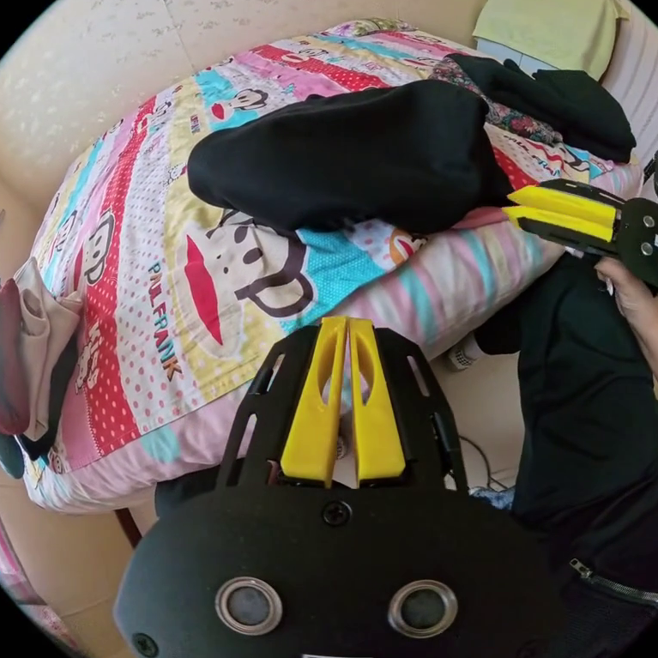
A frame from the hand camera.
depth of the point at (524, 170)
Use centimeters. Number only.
30.8

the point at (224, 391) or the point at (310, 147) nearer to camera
point at (310, 147)

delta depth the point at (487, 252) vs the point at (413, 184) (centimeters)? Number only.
4.7

